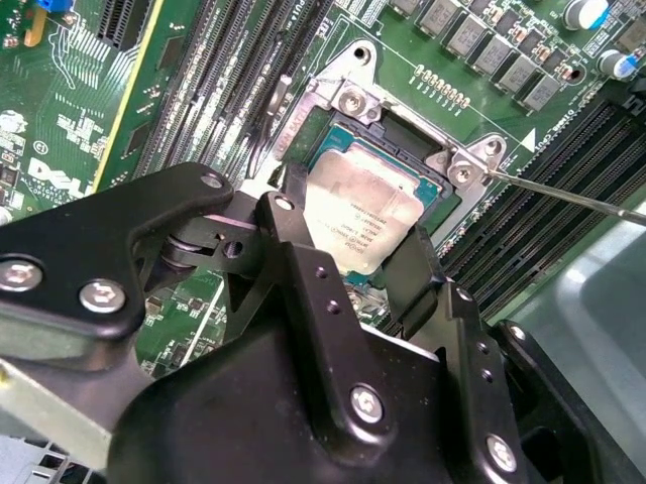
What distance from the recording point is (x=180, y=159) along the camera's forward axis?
145mm

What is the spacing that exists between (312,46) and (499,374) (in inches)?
4.23

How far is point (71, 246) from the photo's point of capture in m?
0.067

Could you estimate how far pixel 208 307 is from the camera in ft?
0.611

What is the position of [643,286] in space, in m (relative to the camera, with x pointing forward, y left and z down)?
(0.140, -0.114, 0.017)

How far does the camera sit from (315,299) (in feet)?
0.251

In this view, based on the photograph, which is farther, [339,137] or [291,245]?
[339,137]

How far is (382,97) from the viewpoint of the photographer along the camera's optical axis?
13.3 cm

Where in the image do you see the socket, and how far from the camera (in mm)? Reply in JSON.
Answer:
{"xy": [404, 130], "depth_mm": 139}

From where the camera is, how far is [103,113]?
0.459ft

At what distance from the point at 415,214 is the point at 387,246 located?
0.64 inches

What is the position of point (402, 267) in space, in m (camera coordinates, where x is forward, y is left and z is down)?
(0.144, -0.029, 0.010)

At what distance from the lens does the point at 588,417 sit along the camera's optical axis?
91mm

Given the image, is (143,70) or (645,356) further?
(645,356)

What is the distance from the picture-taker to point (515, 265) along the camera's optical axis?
166 millimetres

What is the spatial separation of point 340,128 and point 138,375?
10.0 cm

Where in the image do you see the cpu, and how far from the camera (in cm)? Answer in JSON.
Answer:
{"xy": [368, 207], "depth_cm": 14.4}

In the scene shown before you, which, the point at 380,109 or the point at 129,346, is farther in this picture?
the point at 380,109

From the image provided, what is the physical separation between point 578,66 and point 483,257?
7.5 cm
